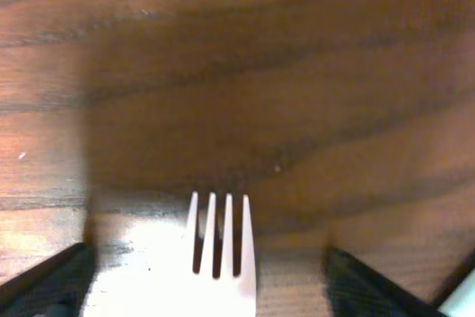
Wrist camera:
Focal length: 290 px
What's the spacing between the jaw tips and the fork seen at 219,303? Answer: 1.8 cm
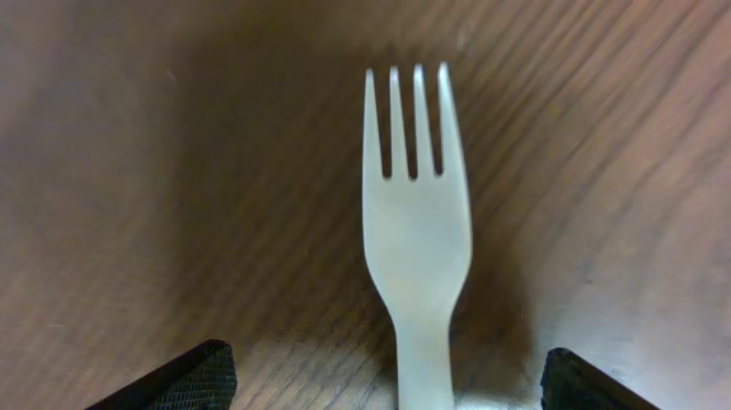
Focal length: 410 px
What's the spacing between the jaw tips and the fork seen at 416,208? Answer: 4.0 cm
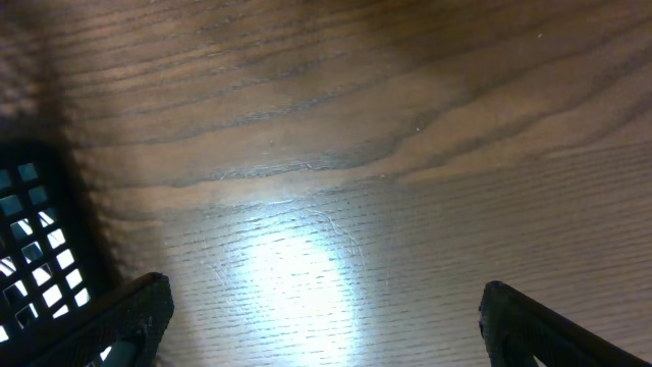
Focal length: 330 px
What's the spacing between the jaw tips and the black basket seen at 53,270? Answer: 15.7 cm
